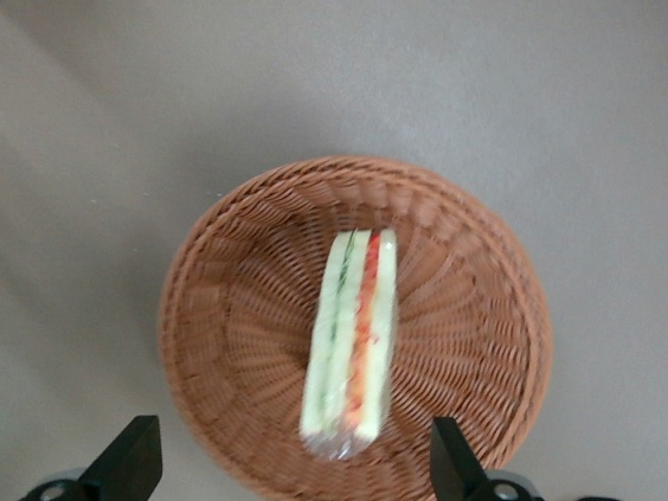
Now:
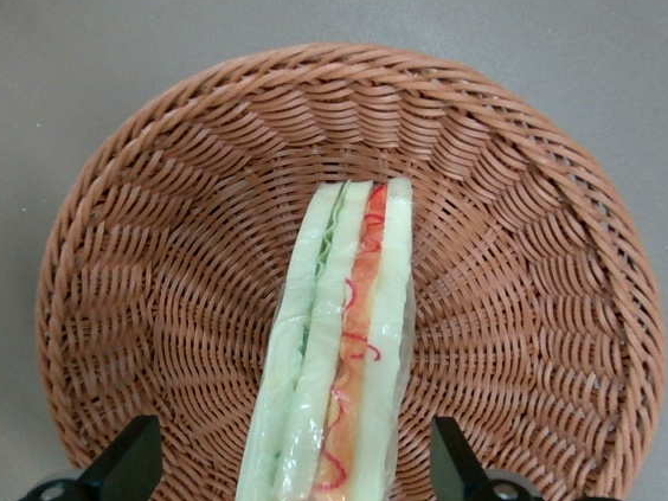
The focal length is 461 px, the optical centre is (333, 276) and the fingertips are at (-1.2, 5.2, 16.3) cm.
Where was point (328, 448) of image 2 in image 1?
[349, 391]
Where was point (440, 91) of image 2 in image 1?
[409, 185]
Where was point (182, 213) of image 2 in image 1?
[247, 251]
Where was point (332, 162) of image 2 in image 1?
[344, 217]
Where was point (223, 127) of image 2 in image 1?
[277, 201]
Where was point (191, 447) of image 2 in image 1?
[252, 407]
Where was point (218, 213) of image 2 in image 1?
[270, 250]
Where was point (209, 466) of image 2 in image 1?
[265, 420]
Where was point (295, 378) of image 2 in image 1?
[329, 354]
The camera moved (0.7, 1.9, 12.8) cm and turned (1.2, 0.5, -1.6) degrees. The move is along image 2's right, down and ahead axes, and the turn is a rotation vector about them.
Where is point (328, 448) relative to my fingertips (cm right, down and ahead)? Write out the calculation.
In image 1: (349, 391)
Lens distortion: small
With the camera's turn undone = (349, 391) rotated by (-1.2, -0.5, 1.6) degrees = (342, 402)
Disparity in y = 402 - 448 = -46 px
Pixels from centre = 402 - 276 = 126 px
Depth = (focal length * move down - pixels from centre * move ahead) / disparity = (461 * 1.9 - 126 * 12.8) / (-46) = (875.9 - 1612.8) / (-46) = -736.9 / (-46) = 16.0 cm
Right of the camera = (x - centre x) * depth / focal length = (328 - 333) * 16.0 / 461 = -0.2 cm
Down from the camera = (y - centre y) * depth / focal length = (448 - 276) * 16.0 / 461 = 6.0 cm
From the fingertips = (right, down, depth) - fingertips = (-0.2, 6.0, 16.0) - (-1.2, 5.2, 16.3) = (1.0, 0.8, -0.3) cm
Between the fingers? yes
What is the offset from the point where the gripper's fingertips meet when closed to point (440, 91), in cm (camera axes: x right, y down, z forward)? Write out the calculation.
In image 1: (409, 185)
Lens distortion: small
With the camera's turn undone = (409, 185) rotated by (-1.2, -0.5, 1.6) degrees = (407, 197)
Disparity in y = 197 - 91 = 106 px
Pixels from centre = 197 - 276 = -79 px
Depth = (focal length * move down - pixels from centre * move ahead) / disparity = (461 * 1.9 - (-79) * 12.8) / 106 = (875.9 - (-1011.2)) / 106 = 1887.1 / 106 = 17.8 cm
Right of the camera = (x - centre x) * depth / focal length = (440 - 333) * 17.8 / 461 = 4.1 cm
Down from the camera = (y - centre y) * depth / focal length = (91 - 276) * 17.8 / 461 = -7.1 cm
From the fingertips = (right, down, depth) - fingertips = (4.1, -7.1, 17.8) - (-1.2, 5.2, 16.3) = (5.3, -12.3, 1.5) cm
Between the fingers? no
